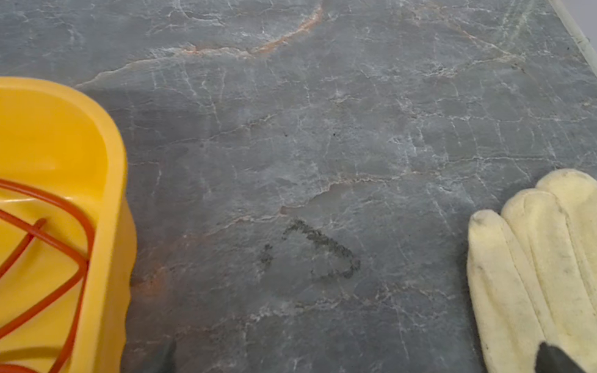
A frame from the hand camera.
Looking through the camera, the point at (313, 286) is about 20.3cm away.
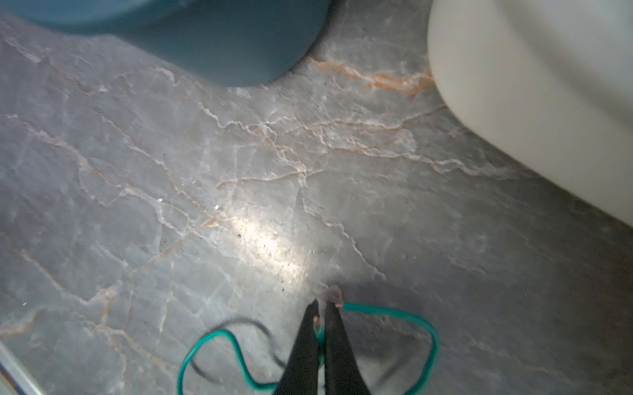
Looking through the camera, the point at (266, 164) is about 10.7cm away.
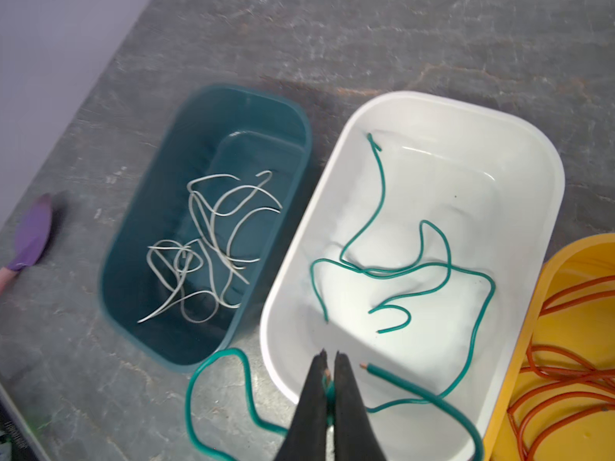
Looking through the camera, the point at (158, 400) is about 30.2cm away.
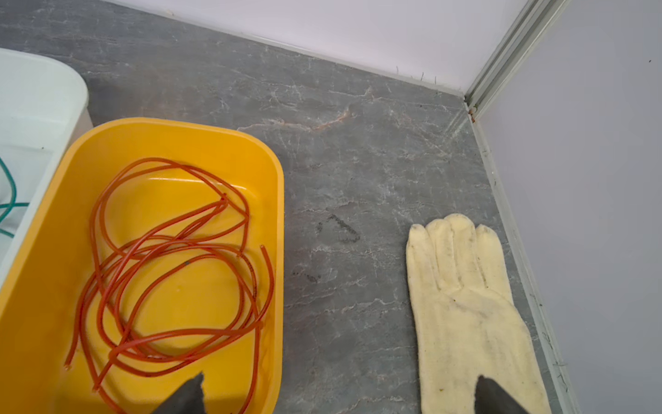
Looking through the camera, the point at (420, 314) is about 30.4cm away.
